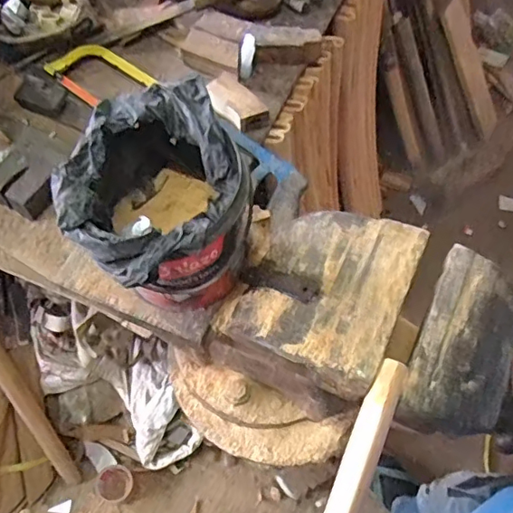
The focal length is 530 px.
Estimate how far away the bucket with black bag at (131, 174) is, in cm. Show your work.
Edges: (164, 83), (164, 308)
Real size ≈ 17.9 cm
Size in the image = 308 - 83 = 225 px
Distance from the camera = focal length · real size / size in the image = 530 · 17.9 / 225 = 42.2 cm
